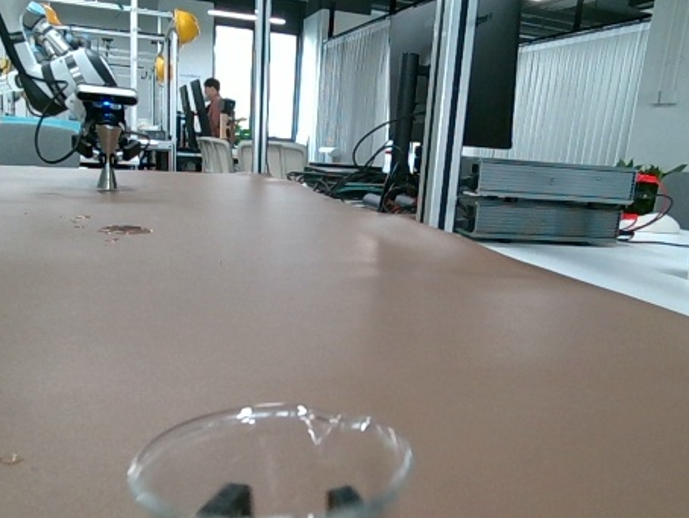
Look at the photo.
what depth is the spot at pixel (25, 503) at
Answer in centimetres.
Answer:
Looks like 17.9cm.
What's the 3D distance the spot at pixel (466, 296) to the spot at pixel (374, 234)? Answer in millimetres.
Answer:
Just about 323mm.
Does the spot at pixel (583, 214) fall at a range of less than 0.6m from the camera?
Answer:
No
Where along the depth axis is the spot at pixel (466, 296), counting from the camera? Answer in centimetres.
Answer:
Looks like 48.6cm.
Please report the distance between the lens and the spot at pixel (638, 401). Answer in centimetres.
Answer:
The camera is 29.5cm from the spot at pixel (638, 401).
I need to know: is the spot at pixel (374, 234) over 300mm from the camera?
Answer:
Yes
